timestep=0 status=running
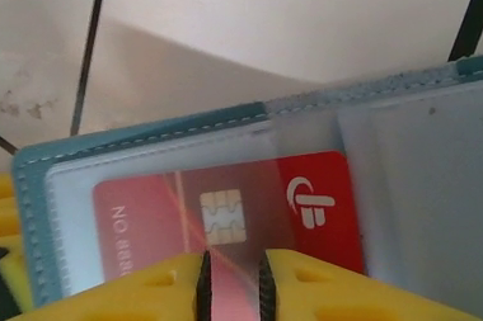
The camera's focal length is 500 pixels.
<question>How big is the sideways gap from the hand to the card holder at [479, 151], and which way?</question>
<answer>right by 1.7 inches</answer>
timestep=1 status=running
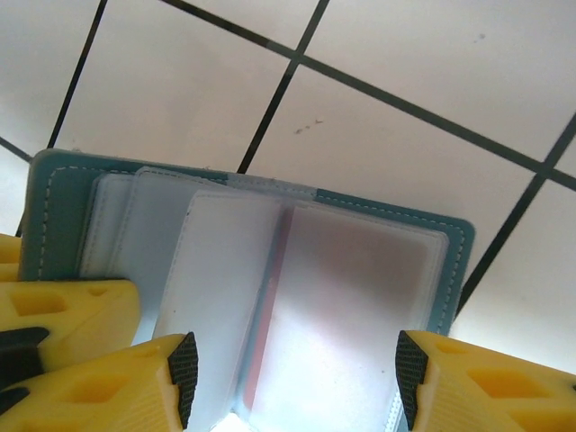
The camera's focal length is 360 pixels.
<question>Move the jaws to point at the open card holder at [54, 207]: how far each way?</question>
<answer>left by 2.3 inches; up by 1.4 inches</answer>
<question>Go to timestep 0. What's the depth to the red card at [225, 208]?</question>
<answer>4.0 inches</answer>
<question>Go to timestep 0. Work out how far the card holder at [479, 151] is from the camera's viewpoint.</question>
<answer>3.5 inches</answer>
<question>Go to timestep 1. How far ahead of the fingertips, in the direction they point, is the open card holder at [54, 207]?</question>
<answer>0.4 inches</answer>
